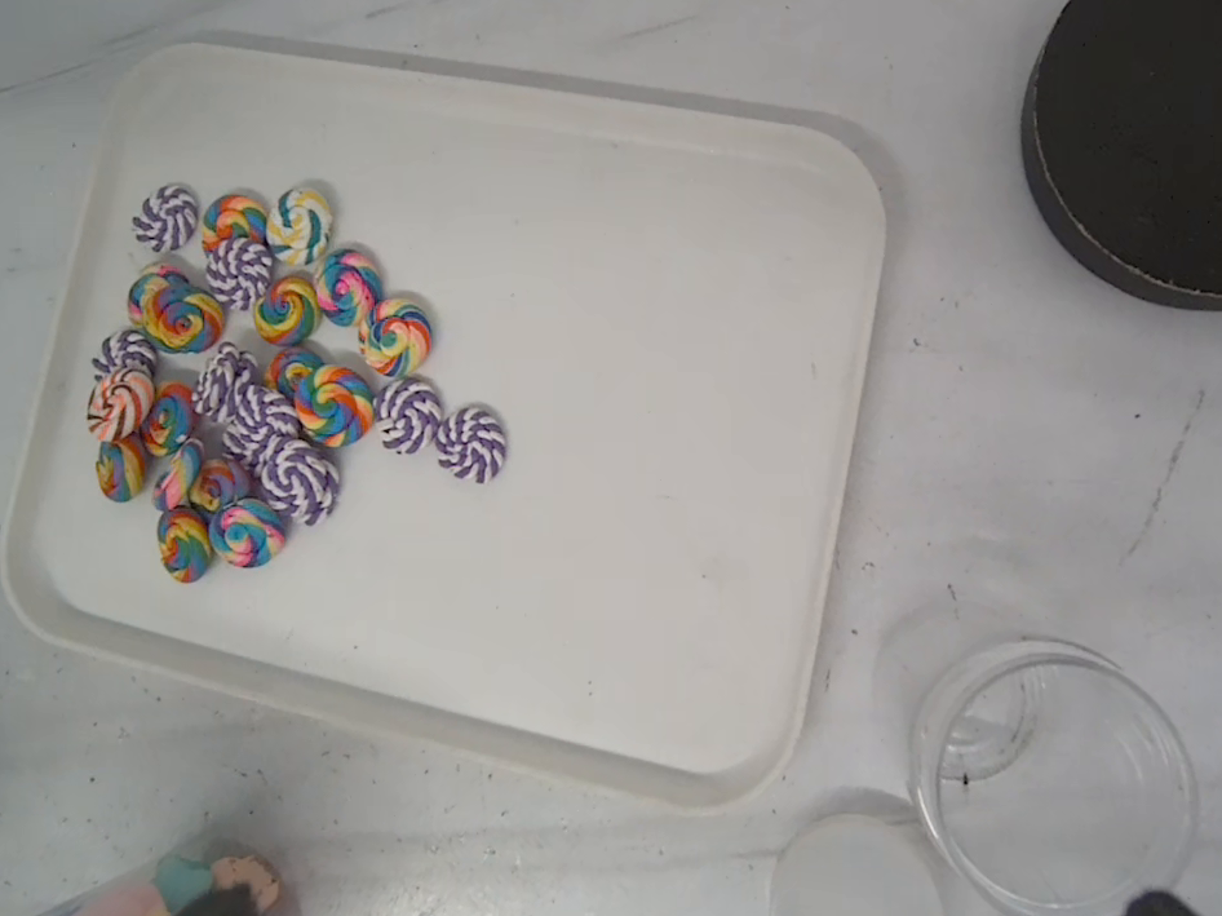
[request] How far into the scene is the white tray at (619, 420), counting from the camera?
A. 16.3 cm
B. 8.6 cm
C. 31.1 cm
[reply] C. 31.1 cm
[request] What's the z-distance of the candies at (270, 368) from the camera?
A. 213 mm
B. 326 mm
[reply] B. 326 mm
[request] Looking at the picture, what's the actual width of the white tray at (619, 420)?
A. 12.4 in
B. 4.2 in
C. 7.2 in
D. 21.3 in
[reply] A. 12.4 in
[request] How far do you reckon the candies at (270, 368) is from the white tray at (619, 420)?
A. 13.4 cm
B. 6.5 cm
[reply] A. 13.4 cm
